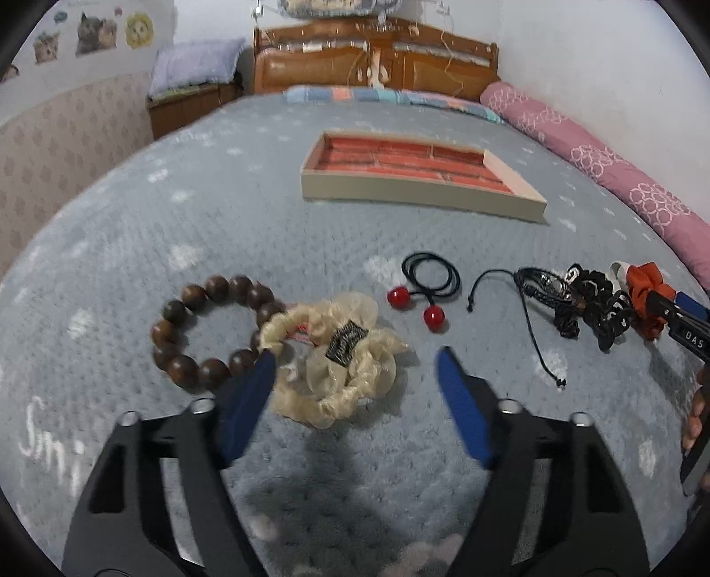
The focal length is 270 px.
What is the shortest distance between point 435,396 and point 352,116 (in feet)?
3.060

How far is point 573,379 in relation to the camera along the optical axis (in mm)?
146

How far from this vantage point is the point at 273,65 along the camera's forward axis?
4.476ft

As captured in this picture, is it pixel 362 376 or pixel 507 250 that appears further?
pixel 507 250

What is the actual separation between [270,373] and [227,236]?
19.2 centimetres

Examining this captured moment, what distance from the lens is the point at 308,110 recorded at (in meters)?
0.908

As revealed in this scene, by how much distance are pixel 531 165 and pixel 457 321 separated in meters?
0.654

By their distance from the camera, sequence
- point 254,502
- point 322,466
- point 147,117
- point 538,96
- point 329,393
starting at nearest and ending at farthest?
point 254,502 → point 322,466 → point 329,393 → point 538,96 → point 147,117

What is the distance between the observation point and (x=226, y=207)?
0.955 feet

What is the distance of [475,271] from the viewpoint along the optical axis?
0.233m

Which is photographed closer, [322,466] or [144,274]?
[322,466]

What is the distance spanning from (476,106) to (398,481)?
1810 millimetres

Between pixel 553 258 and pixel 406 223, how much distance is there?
7.27 inches

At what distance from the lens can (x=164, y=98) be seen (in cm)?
116.5

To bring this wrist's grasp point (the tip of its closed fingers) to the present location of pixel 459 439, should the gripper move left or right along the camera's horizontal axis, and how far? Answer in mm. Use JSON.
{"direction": "right", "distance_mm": 57}

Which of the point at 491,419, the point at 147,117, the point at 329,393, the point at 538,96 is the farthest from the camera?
the point at 147,117

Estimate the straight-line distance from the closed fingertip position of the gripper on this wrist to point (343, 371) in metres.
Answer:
0.019

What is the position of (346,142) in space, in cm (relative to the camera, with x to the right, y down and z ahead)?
(-1.6, -26.7, 47.3)

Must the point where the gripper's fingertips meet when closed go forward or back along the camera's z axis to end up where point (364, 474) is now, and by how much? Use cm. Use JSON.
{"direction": "back", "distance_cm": 2.0}

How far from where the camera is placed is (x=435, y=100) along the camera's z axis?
1281 millimetres

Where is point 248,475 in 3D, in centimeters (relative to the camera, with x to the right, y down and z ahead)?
(-5.2, 9.3, 10.1)

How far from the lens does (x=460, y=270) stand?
0.232m

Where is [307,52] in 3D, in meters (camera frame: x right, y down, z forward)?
(-0.323, -1.565, 1.348)

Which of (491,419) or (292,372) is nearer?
(491,419)

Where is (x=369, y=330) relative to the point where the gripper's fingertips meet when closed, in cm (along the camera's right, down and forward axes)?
(0.8, -0.8, 2.4)

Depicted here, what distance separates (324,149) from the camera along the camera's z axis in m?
0.457

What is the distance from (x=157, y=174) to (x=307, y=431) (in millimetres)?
528
